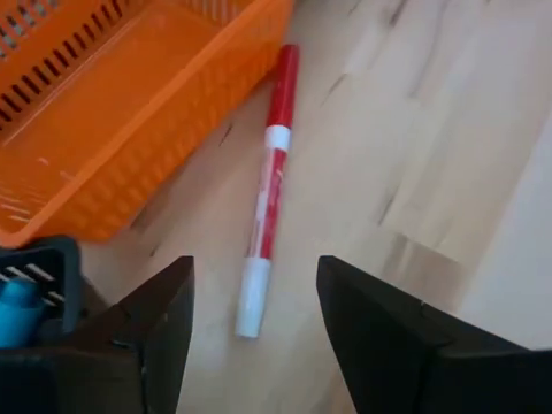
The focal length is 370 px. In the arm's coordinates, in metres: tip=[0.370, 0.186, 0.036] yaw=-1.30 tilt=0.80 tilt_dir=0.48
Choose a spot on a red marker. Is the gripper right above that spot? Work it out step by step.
Red marker: at (254, 282)
Where the gripper would land: (274, 302)
Error right in the image ≈ -0.007 m
Error up in the image ≈ 0.006 m
Image right, in the arm's axes = (cos(yaw), sin(yaw)) = (cos(-1.30), sin(-1.30)) = (0.267, -0.964)
Image up, in the arm's axes = (-sin(yaw), cos(yaw)) = (0.964, 0.267)
Move = error right × image right + error up × image up = -0.007 × (0.267, -0.964) + 0.006 × (0.964, 0.267) = (0.004, 0.008) m
Target = tip + move = (0.370, 0.186) + (0.004, 0.008) = (0.374, 0.194) m
Distance to move = √(0.004² + 0.008²) = 0.009 m
Lined up (within 0.02 m)? 0.009 < 0.02, so yes
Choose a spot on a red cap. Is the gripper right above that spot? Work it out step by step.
Red cap: at (288, 64)
Where the gripper would land: (274, 302)
Error right in the image ≈ 0.013 m
Error up in the image ≈ 0.107 m
Image right, in the arm's axes = (cos(yaw), sin(yaw)) = (cos(-1.30), sin(-1.30)) = (0.267, -0.964)
Image up, in the arm's axes = (-sin(yaw), cos(yaw)) = (0.964, 0.267)
Move = error right × image right + error up × image up = 0.013 × (0.267, -0.964) + 0.107 × (0.964, 0.267) = (0.107, 0.016) m
Target = tip + move = (0.370, 0.186) + (0.107, 0.016) = (0.477, 0.202) m
Distance to move = √(0.107² + 0.016²) = 0.108 m
Lined up (within 0.02 m)? 0.108 ≥ 0.02, so no
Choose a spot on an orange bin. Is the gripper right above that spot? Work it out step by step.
Orange bin: at (63, 96)
Where the gripper would land: (274, 302)
Error right in the image ≈ -0.106 m
Error up in the image ≈ 0.110 m
Image right, in the arm's axes = (cos(yaw), sin(yaw)) = (cos(-1.30), sin(-1.30)) = (0.267, -0.964)
Image up, in the arm's axes = (-sin(yaw), cos(yaw)) = (0.964, 0.267)
Move = error right × image right + error up × image up = -0.106 × (0.267, -0.964) + 0.110 × (0.964, 0.267) = (0.078, 0.132) m
Target = tip + move = (0.370, 0.186) + (0.078, 0.132) = (0.448, 0.318) m
Distance to move = √(0.078² + 0.132²) = 0.153 m
Lined up (within 0.02 m)? 0.153 ≥ 0.02, so no
